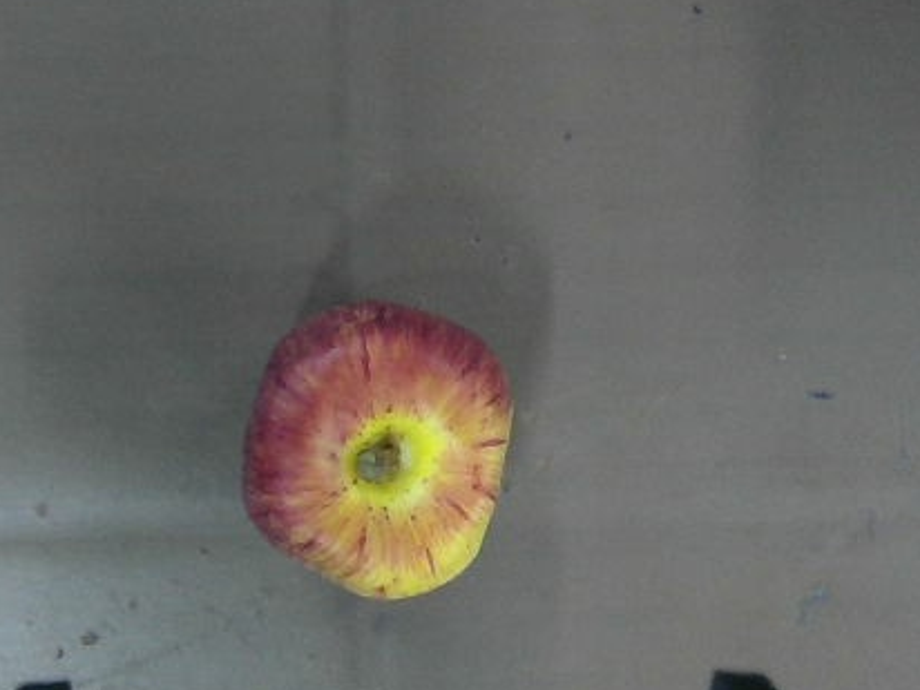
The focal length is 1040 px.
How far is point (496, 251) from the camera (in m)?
0.29
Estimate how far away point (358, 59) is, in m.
0.28
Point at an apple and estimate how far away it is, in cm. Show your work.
Location: (380, 423)
Edges: (333, 580), (422, 311)
Size in pixels = √((422 − 333)² + (580 − 311)²) = 283 px
Actual size ≈ 6.5 cm
Depth = focal length × actual size / size in pixels = 1040 × 6.5 / 283 = 23.9 cm
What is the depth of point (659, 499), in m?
0.30
